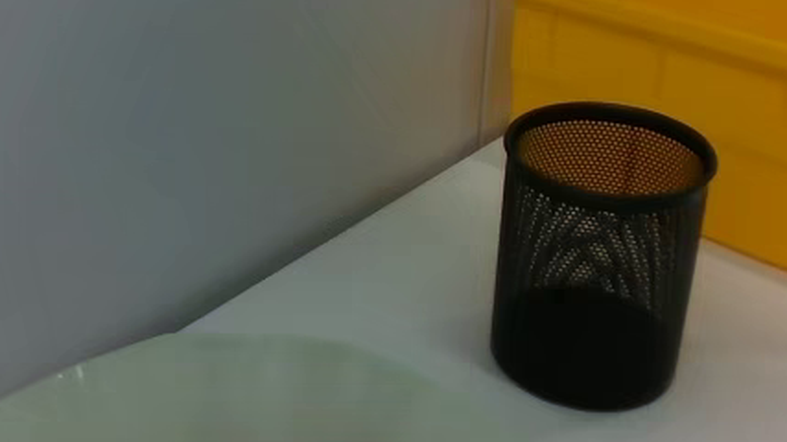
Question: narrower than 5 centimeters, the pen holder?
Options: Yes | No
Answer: No

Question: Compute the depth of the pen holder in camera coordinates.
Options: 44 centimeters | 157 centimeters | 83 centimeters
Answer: 44 centimeters

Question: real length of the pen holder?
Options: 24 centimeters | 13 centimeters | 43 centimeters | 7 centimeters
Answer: 13 centimeters

